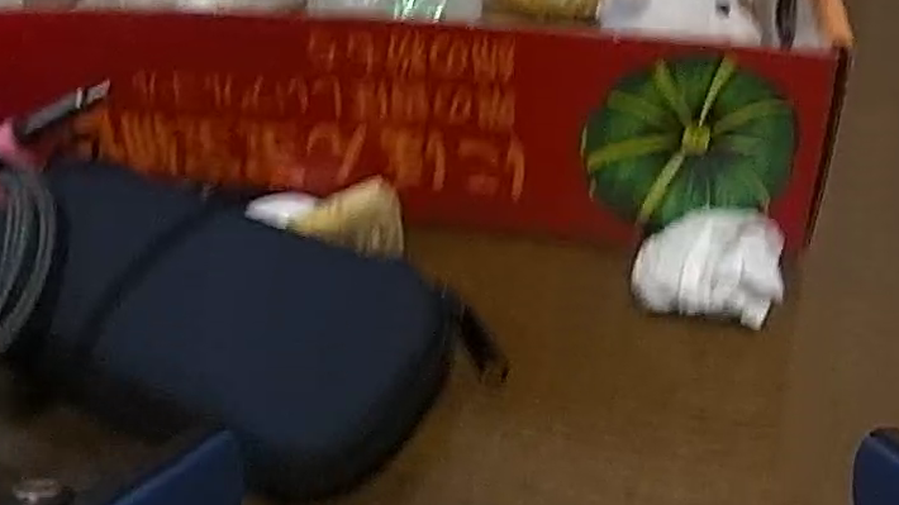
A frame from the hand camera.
Does the right side of the frame lie nearer to the white tissue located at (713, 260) than the left side does? Yes
Which way should the camera turn, left or right, for the white tissue to still be visible after whatever is at the centre of the current view has left the frame? Right
